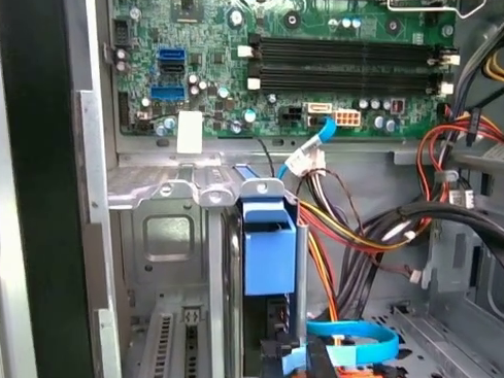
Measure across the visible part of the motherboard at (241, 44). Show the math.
Actual span ≈ 24.4 cm
Opposite edges: (112, 44), (451, 44)
Span in pixels = 451 - 112 = 339 px
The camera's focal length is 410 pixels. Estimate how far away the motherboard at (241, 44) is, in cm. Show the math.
Depth = focal length · actual span / span in pixels = 410 · 24.4 / 339 = 29.5 cm
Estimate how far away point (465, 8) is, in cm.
28.8
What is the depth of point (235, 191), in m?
0.160
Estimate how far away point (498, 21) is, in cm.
30.8
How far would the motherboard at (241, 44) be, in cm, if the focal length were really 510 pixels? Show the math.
Depth = focal length · actual span / span in pixels = 510 · 24.4 / 339 = 36.7 cm
